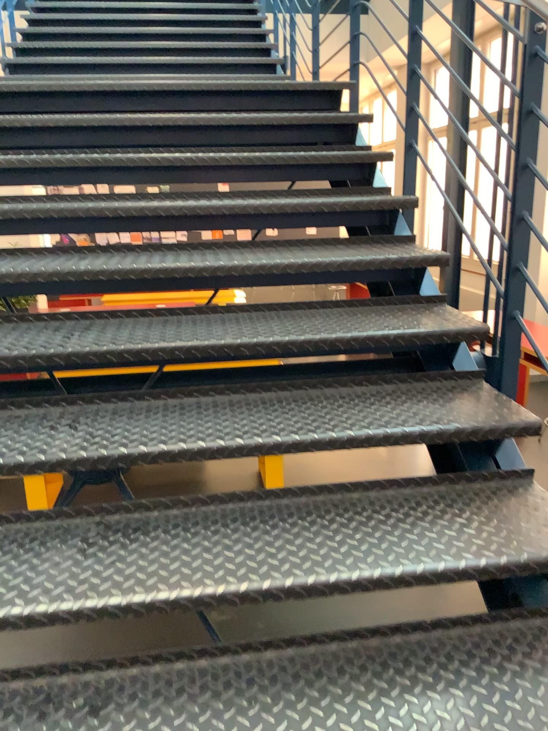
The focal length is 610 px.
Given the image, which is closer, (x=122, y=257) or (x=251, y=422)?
(x=251, y=422)

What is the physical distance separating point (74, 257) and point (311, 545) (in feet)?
4.04

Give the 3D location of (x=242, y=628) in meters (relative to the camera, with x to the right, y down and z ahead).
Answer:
(-0.09, 0.80, 1.79)

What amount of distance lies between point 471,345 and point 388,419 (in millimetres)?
511

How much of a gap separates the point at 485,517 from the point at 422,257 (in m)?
0.96

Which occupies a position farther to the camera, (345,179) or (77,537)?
(345,179)

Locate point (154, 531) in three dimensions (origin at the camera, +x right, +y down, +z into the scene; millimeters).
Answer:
(-264, 386, 1353)

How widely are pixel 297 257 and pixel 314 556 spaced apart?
110cm

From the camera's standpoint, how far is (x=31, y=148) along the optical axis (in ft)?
8.09

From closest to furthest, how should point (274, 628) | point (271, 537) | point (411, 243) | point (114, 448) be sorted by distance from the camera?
1. point (271, 537)
2. point (114, 448)
3. point (274, 628)
4. point (411, 243)

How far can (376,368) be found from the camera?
1851 millimetres

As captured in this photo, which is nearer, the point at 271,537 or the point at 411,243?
the point at 271,537

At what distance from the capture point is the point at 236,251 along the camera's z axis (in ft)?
6.78

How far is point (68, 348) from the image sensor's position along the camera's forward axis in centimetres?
165

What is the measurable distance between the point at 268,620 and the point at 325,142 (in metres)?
2.00

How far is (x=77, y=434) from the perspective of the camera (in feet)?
4.82

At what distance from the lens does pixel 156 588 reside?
45.5 inches

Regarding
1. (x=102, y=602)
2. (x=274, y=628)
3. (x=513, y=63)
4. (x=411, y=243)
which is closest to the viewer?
(x=102, y=602)

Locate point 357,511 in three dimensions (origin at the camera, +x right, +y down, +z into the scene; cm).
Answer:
(19, 35, 140)

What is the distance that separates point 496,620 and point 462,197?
1.29 m

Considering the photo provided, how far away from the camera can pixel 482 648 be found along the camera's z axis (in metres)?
1.21

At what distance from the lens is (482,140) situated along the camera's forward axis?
1818mm

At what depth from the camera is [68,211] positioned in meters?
2.16
